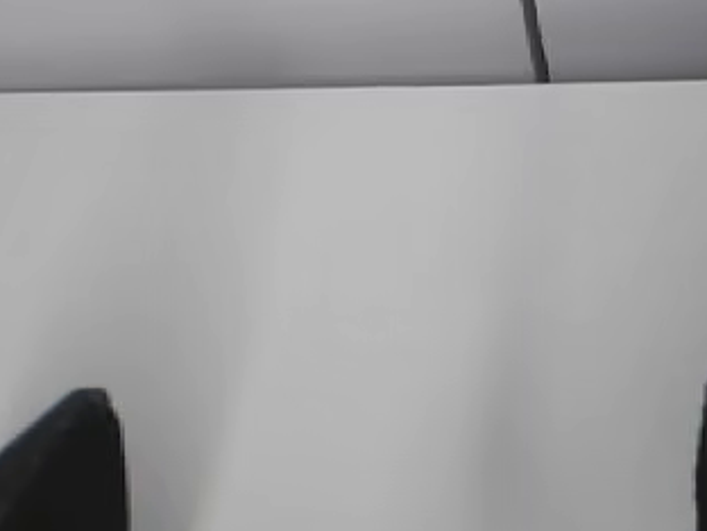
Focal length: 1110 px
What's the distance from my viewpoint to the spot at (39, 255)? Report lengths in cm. around 34 cm
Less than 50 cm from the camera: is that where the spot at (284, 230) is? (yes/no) yes
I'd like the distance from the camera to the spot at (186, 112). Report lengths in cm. around 35 cm
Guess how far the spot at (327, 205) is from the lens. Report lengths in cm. around 32 cm
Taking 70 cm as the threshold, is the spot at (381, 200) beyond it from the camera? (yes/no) no
